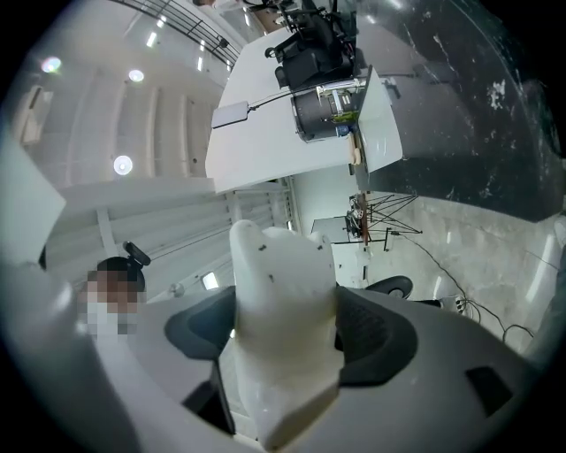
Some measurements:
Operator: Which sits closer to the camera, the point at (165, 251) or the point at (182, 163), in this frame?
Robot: the point at (165, 251)
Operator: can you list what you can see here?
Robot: there's a white object in dark gripper fingers, a white table with equipment on it, a dark speckled surface, cables on the floor, ceiling lights and a person with a blurred-out face.
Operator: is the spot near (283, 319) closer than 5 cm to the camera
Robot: no
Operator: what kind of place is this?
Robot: it looks like a big indoor workshop or lab with a high white ceiling and lights.
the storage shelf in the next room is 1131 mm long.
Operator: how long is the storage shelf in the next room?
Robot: the storage shelf in the next room is 1131 mm long.
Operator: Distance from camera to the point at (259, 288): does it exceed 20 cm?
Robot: no
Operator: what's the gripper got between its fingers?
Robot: it's holding a white object with a bumpy top and some small dark spots.
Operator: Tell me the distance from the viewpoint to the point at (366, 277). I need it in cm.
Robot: 464 cm
